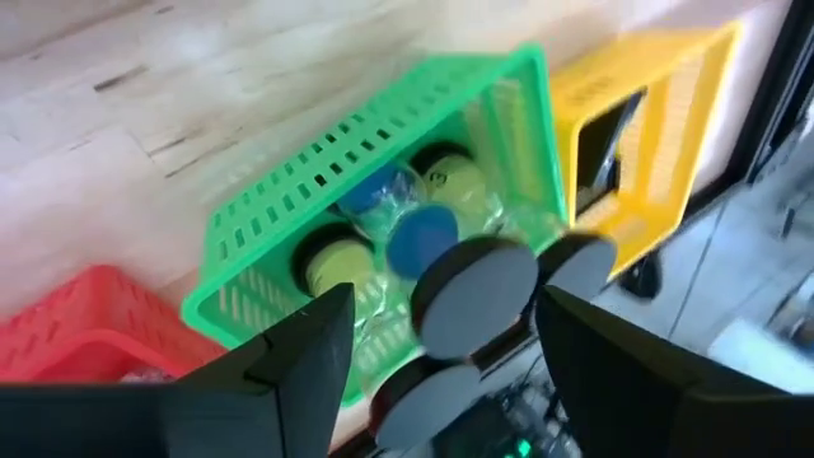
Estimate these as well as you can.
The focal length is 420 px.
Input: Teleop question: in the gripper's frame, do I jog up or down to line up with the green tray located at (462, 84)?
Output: up
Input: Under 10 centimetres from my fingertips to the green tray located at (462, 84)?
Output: yes
